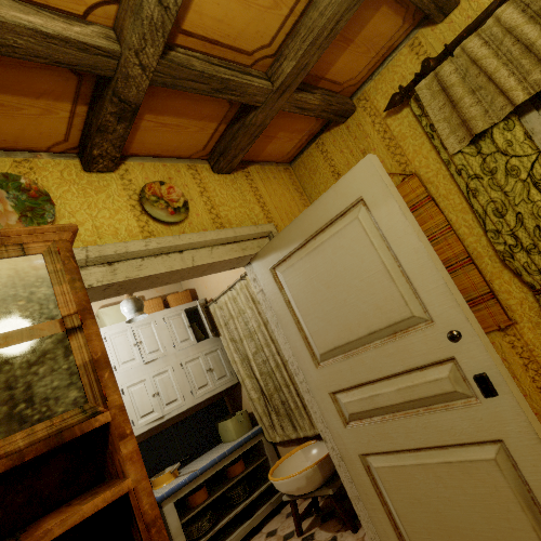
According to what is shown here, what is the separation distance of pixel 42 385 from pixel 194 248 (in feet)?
3.75

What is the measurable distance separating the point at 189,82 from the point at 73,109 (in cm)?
58

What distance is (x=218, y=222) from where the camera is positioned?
2309 millimetres

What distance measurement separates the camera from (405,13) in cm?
197

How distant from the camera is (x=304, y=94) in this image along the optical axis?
83.6 inches

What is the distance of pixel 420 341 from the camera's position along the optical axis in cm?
161

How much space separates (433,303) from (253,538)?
3.26 meters

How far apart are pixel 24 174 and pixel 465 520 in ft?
8.77

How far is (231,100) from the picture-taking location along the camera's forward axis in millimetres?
1885

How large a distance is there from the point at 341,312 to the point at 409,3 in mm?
1837

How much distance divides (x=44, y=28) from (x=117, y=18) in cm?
28

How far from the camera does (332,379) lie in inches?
81.1

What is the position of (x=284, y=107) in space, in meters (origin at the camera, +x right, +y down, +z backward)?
(0.09, -1.04, -2.14)

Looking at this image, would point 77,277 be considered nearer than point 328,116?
Yes

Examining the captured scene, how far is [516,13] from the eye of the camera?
1623 mm

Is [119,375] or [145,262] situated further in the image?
[119,375]

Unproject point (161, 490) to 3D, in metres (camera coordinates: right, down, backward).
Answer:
(-1.00, 2.04, -3.38)

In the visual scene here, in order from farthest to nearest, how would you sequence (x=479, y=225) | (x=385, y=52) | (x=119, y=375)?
(x=119, y=375) → (x=385, y=52) → (x=479, y=225)

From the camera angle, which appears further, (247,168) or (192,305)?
(192,305)

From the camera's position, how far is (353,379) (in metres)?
1.95

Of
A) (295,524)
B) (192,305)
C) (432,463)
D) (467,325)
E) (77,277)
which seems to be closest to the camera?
(77,277)

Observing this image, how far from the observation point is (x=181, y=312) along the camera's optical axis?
426 centimetres

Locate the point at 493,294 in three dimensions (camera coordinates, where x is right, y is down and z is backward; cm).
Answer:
(139, 15, -211)
